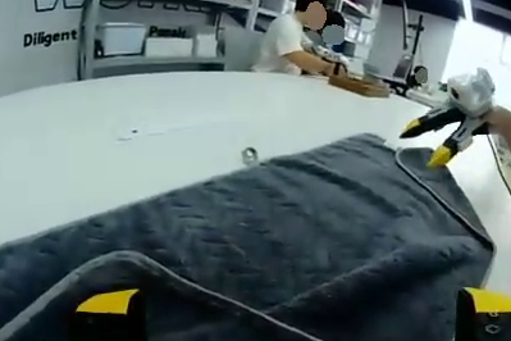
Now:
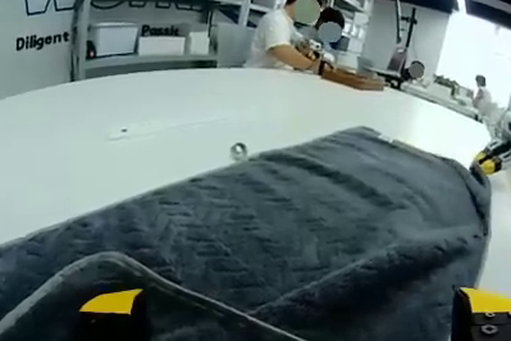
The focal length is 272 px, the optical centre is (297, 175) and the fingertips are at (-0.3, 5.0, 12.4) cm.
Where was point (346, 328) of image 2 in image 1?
[355, 329]
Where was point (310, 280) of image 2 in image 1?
[321, 281]
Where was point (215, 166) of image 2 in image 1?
[227, 169]
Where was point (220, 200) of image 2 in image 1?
[233, 203]
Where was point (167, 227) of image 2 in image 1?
[181, 229]
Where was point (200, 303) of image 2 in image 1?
[218, 302]
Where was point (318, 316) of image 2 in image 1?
[329, 316]
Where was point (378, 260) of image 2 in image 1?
[385, 265]
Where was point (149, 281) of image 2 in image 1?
[167, 280]
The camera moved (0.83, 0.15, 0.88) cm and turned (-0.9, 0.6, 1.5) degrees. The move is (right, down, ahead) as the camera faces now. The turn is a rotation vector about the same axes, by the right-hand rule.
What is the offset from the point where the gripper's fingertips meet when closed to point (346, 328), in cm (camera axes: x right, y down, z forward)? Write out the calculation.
In image 1: (355, 329)
Lens distortion: too large to triangulate
Estimated depth ~ 15.2 cm
Right of the camera ~ 3.1 cm
Down from the camera ~ 9.8 cm
Offset = (right, down, depth) - fingertips = (3.1, 9.8, 15.2) - (-0.3, 5.0, 12.4) = (3.4, 4.8, 2.8) cm
Is that point where the fingertips would close? no
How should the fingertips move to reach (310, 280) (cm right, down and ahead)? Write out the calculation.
In image 1: (321, 281)
Lens distortion: small
Corrected for the turn = (321, 281) rotated by (0.9, -0.6, -1.5) degrees = (321, 275)
Disparity in x = 321 - 310 = 11 px
Pixels from centre = 321 - 297 = 24 px
Depth = (focal length * move right - pixels from centre * move ahead) / disparity = (272 * 0.83 - 24 * 0.88) / 11 = (225.76 - 21.12) / 11 = 204.64 / 11 = 18.6 cm
Right of the camera ~ 0.9 cm
Down from the camera ~ 7.5 cm
Offset = (right, down, depth) - fingertips = (0.9, 7.5, 18.6) - (-0.3, 5.0, 12.4) = (1.2, 2.5, 6.2) cm
Is that point where the fingertips would close? no
